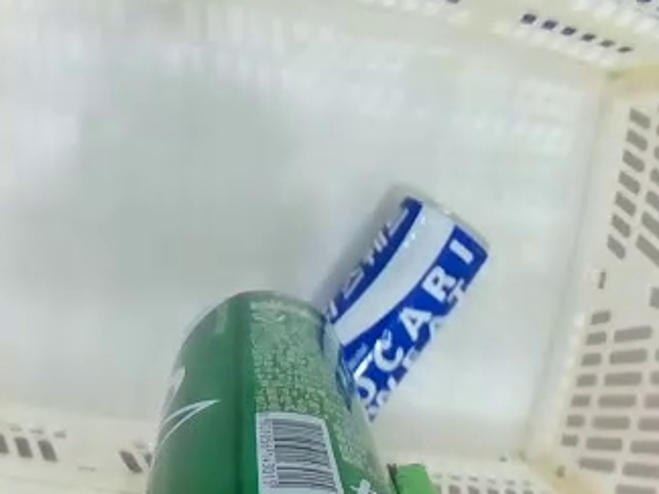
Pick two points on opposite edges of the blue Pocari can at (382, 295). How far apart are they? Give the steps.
Real size ~ 5.3 cm
Edges: (351, 274), (435, 332)
Apparent size = sqrt((435 - 351)**2 + (332 - 274)**2) = 102 px
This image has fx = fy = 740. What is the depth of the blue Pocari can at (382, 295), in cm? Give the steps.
Depth = focal length * real size / apparent size = 740 * 5.3 / 102 = 38.5 cm
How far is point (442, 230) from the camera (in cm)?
36.0
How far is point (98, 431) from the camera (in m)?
0.36
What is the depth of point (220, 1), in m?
0.35
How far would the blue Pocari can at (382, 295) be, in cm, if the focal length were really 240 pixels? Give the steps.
Depth = focal length * real size / apparent size = 240 * 5.3 / 102 = 12.5 cm
